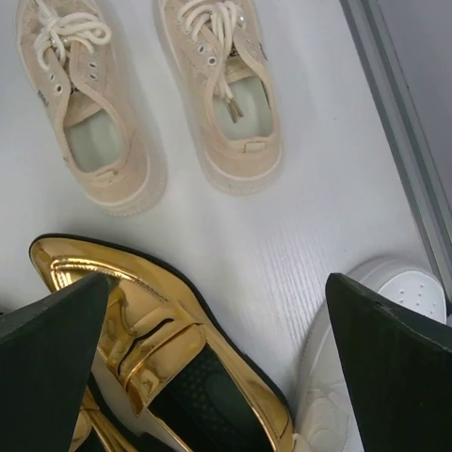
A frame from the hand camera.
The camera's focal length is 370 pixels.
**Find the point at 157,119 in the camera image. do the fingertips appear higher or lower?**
lower

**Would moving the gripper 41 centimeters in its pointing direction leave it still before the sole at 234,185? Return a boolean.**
false

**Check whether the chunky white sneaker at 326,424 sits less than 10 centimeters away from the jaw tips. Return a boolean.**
false

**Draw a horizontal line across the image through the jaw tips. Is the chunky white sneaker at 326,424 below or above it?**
below

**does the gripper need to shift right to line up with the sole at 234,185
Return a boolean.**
true

